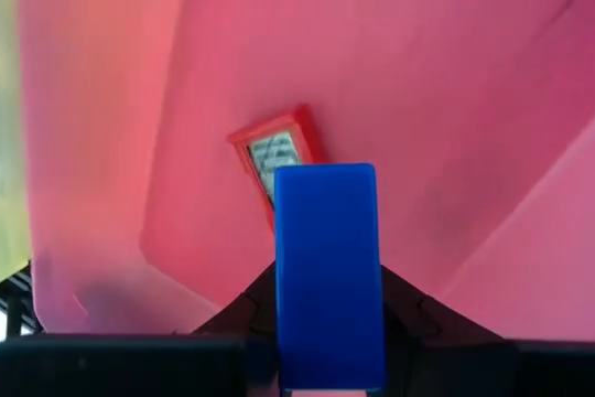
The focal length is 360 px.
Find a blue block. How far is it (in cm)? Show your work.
Position in the image: (330, 271)
Opposite edges: (276, 280), (381, 276)
Size in pixels = sqrt((381 - 276)^2 + (280 - 276)^2) = 105 px
Actual size: about 1.9 cm
Distance from the camera = focal length * actual size / size in pixels = 360 * 1.9 / 105 = 6.5 cm
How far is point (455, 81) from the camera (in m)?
0.133
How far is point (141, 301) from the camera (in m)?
0.242
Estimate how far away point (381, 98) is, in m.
0.145
